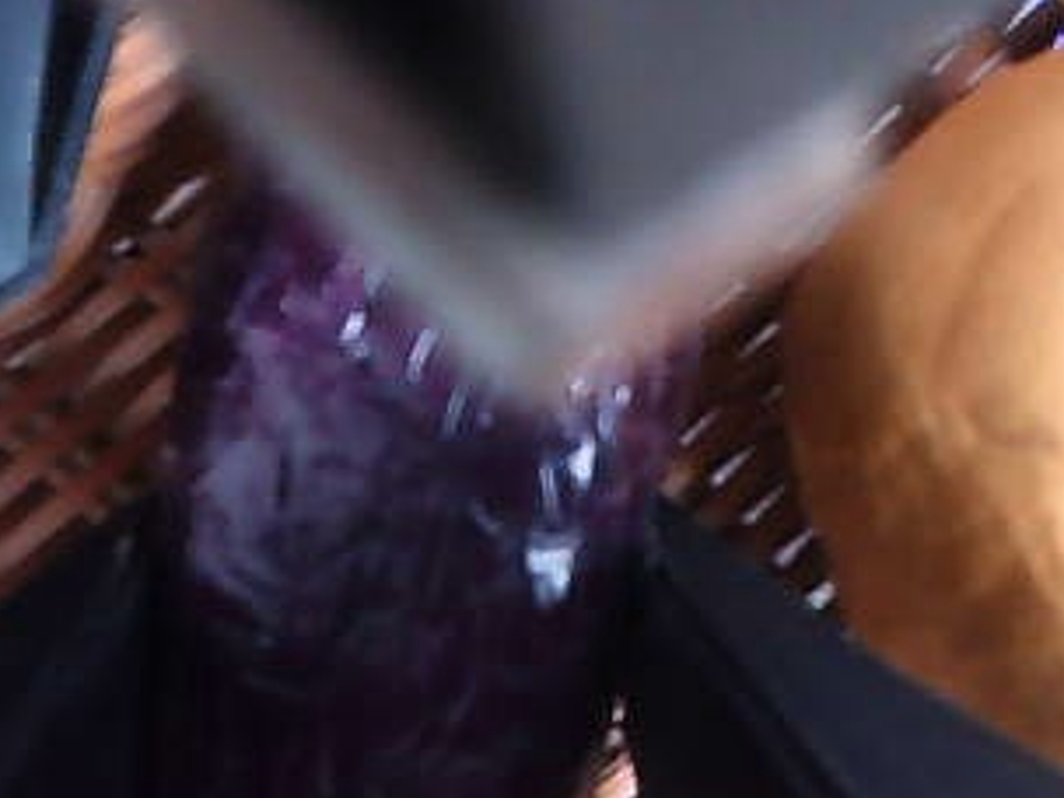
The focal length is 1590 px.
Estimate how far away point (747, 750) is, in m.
0.089
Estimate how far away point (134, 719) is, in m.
0.091
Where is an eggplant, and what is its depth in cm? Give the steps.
Pixel: (400, 547)
Edge pixels: (159, 617), (602, 720)
Size in the image = √((602 - 159)² + (720 - 617)²) = 455 px
Actual size ≈ 3.0 cm
Depth = focal length · actual size / size in the image = 1590 · 3.0 / 455 = 10.5 cm
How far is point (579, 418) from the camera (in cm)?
9.8
